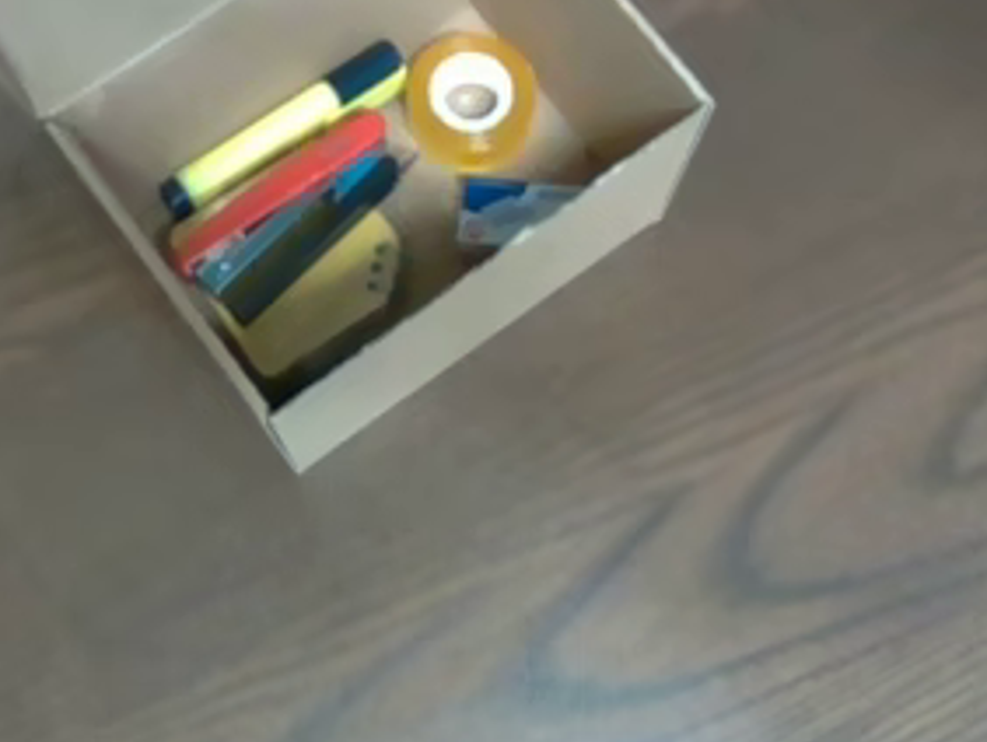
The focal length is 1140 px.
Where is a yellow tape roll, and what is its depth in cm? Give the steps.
Pixel: (470, 85)
Endpoints: (406, 86), (532, 118)
Apparent size = sqrt((532 - 406)^2 + (118 - 86)^2) = 130 px
Physical size ≈ 5.5 cm
Distance from the camera = focal length * physical size / apparent size = 1140 * 5.5 / 130 = 48.2 cm
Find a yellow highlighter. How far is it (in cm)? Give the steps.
Pixel: (362, 85)
Endpoints: (170, 207), (400, 60)
Apparent size = sqrt((400 - 170)^2 + (207 - 60)^2) = 273 px
Physical size ≈ 11.4 cm
Distance from the camera = focal length * physical size / apparent size = 1140 * 11.4 / 273 = 47.6 cm
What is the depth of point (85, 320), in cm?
48.5
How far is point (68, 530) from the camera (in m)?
0.469
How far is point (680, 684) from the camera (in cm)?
45.5
